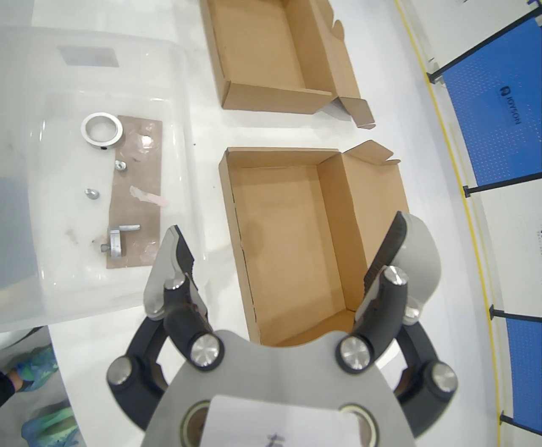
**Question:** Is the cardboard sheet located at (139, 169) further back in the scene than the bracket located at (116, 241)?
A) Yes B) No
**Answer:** A) Yes

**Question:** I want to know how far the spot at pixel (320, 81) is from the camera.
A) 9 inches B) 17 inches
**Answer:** B) 17 inches

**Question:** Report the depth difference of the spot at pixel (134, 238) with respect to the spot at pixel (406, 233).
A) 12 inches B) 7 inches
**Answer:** B) 7 inches

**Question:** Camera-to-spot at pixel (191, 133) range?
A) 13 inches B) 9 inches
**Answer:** A) 13 inches

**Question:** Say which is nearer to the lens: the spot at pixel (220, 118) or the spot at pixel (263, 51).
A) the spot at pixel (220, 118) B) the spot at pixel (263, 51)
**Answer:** A) the spot at pixel (220, 118)

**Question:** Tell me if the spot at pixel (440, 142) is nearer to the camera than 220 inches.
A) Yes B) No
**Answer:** A) Yes

